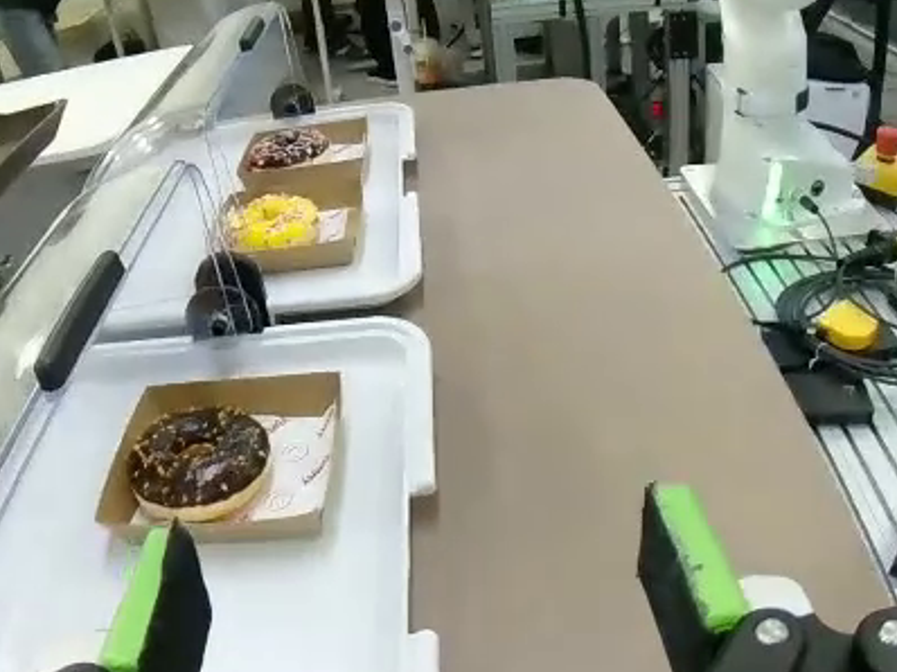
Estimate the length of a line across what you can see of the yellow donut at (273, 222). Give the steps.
True size ~ 8.2 cm
Opposite edges: (231, 222), (316, 222)
Apparent size = 316 - 231 = 85 px
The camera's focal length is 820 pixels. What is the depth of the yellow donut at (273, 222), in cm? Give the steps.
Distance = focal length * true size / apparent size = 820 * 8.2 / 85 = 79.1 cm
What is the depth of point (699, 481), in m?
0.457
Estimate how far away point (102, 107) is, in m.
1.376
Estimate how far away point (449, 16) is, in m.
3.082
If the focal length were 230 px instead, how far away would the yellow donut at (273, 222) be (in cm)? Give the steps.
Distance = focal length * true size / apparent size = 230 * 8.2 / 85 = 22.2 cm
